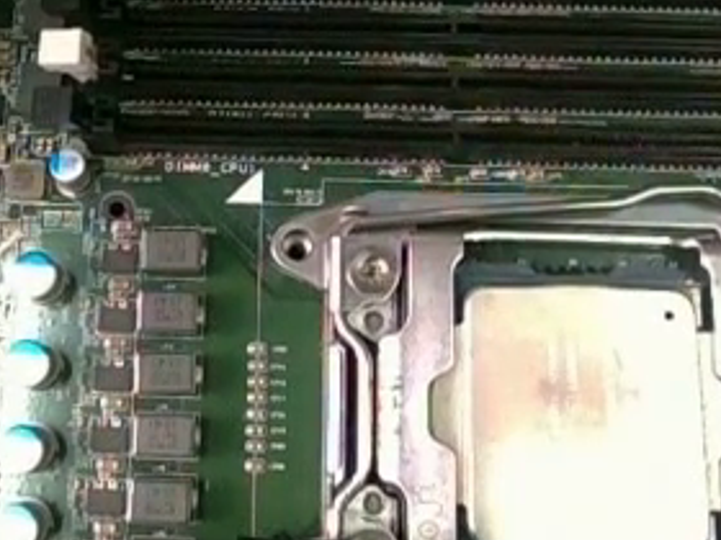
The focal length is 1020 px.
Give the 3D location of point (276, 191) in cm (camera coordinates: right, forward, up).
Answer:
(-1.5, 18.1, 1.4)

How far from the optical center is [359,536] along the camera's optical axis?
0.551 ft

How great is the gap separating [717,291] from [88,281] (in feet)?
0.350

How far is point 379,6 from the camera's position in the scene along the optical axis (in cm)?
18.6

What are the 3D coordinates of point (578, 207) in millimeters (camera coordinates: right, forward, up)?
(37, 183, 11)

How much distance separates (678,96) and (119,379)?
111 mm

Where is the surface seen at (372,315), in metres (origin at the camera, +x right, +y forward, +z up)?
(0.002, 0.174, -0.007)

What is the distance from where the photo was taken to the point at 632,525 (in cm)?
17.0

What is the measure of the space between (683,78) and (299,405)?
0.296ft

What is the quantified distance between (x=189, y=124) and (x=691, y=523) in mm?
106

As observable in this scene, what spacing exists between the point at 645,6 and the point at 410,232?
62 millimetres

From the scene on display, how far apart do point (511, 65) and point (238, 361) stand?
0.072m

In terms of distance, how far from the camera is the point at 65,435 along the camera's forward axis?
0.171 meters

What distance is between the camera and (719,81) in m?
0.189

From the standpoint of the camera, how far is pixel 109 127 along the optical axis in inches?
6.56

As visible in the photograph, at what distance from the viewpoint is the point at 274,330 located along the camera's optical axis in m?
0.177

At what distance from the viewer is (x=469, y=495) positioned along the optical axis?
168 mm

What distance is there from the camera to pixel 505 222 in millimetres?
181
